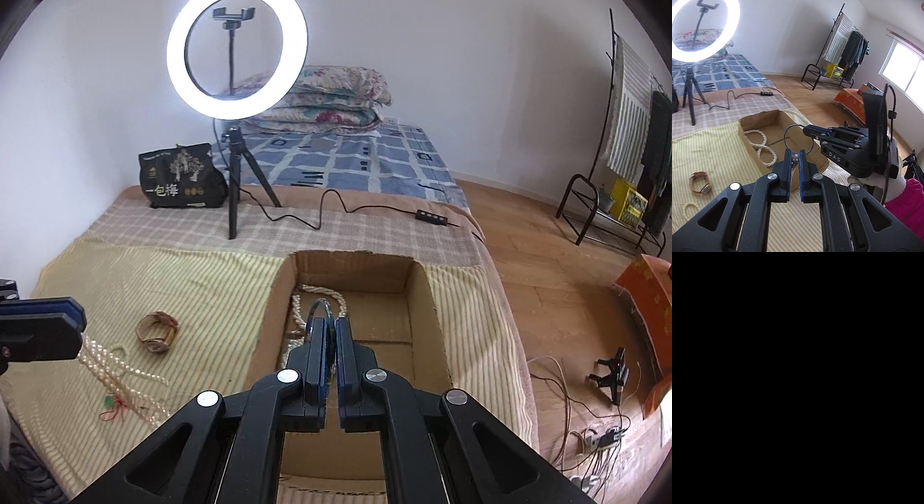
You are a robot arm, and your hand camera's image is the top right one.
Of the spot at (736, 68) and the clothes rack at (842, 58), the more remote from the camera is the clothes rack at (842, 58).
The camera's distance to the spot at (784, 63) is greater than its distance to the box at (759, 116) by 1.41 m.
Of the spot at (797, 47) and the spot at (813, 78), the one in front from the camera's view is the spot at (797, 47).
